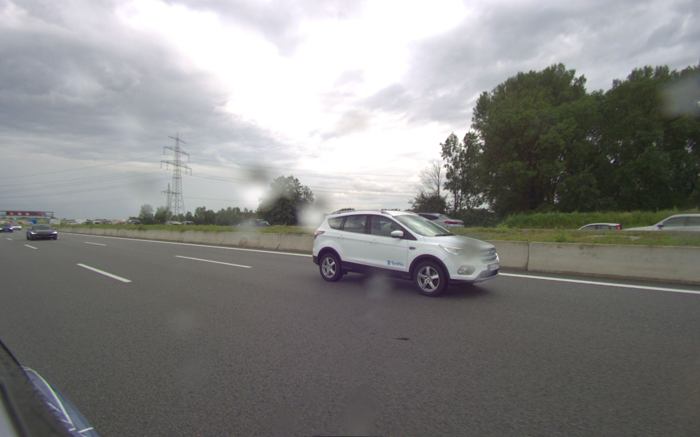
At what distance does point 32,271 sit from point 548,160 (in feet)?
267

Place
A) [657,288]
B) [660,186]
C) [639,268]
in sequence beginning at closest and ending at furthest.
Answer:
[657,288] < [639,268] < [660,186]

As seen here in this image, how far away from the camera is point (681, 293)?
6.98m

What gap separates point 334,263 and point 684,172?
76.8 meters

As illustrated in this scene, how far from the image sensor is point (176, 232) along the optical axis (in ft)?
92.5

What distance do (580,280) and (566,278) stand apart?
38cm

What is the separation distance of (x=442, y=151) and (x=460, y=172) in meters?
4.97

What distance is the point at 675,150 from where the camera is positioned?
57642 millimetres

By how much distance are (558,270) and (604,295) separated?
298cm

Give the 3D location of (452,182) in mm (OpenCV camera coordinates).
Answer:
(18591, -5794, 62510)

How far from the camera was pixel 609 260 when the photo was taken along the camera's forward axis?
9.08 metres

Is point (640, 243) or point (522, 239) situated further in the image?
point (522, 239)

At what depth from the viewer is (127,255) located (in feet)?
54.5

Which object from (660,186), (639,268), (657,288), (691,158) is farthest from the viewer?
(660,186)

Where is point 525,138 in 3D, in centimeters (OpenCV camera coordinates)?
(3186, -1354, 6390)

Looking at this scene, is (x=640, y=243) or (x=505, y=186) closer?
(x=640, y=243)

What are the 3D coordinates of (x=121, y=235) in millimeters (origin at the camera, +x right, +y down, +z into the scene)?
(-23348, 1801, 38082)

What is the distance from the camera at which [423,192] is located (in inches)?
2772

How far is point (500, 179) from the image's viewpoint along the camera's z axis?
6985 cm

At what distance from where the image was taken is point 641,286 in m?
7.60

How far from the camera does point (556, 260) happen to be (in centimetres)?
985

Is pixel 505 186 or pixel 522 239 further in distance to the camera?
pixel 505 186

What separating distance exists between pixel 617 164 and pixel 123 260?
240 ft
